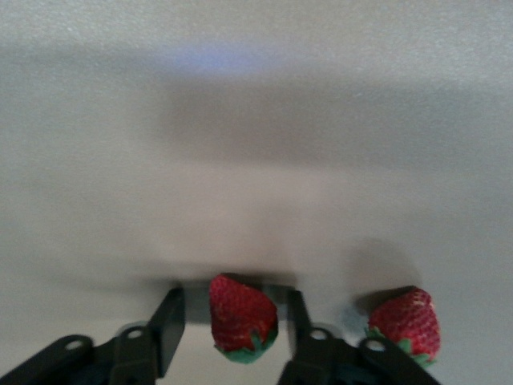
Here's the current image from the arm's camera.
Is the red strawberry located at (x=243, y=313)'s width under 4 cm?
Yep.
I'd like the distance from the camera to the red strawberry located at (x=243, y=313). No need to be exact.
Around 13 cm.
